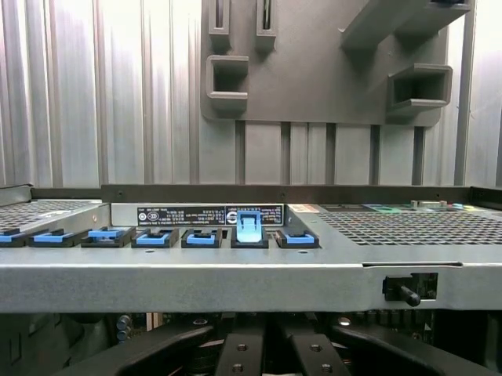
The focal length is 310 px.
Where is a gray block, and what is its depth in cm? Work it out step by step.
Pixel: (420, 88)
Endpoints: (387, 91), (450, 91)
Size in the image = 450 − 387 = 63 px
Actual size ≈ 4.8 cm
Distance from the camera = focal length × actual size / size in the image = 310 × 4.8 / 63 = 23.6 cm
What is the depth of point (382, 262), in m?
0.108
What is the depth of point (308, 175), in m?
0.272
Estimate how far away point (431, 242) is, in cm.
13.6
